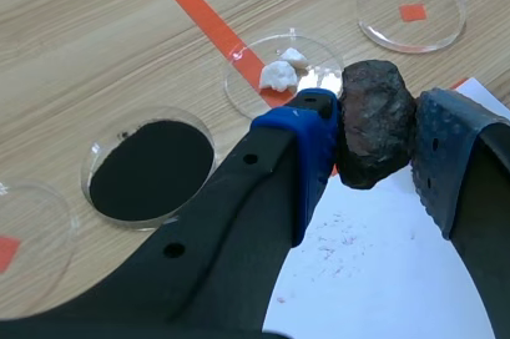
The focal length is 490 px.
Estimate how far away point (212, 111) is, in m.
0.354
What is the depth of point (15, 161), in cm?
33.0
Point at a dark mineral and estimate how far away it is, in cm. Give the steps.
Pixel: (379, 107)
Endpoints: (373, 186), (380, 61)
Apparent size = sqrt((380 - 373)^2 + (186 - 61)^2) = 125 px
Real size ≈ 3.8 cm
Distance from the camera = focal length * real size / apparent size = 490 * 3.8 / 125 = 14.9 cm
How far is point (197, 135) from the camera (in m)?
0.338
